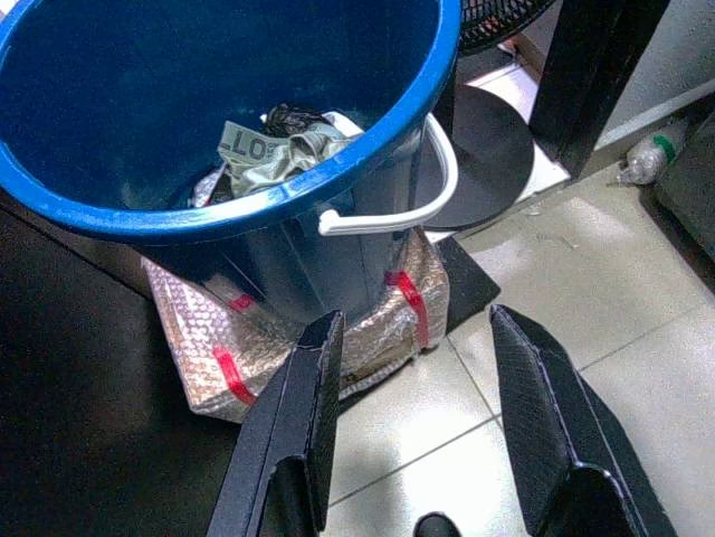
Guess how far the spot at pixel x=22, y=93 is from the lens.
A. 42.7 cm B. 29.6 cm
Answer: B. 29.6 cm
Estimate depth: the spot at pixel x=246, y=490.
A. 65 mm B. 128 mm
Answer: A. 65 mm
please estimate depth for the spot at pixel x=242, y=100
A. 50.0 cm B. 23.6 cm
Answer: A. 50.0 cm
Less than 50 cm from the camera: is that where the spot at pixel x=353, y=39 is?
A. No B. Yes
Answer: B. Yes
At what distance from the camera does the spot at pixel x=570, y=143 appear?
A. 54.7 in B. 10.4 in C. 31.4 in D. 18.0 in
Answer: C. 31.4 in
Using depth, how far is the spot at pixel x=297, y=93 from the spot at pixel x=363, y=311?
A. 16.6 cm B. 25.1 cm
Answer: B. 25.1 cm
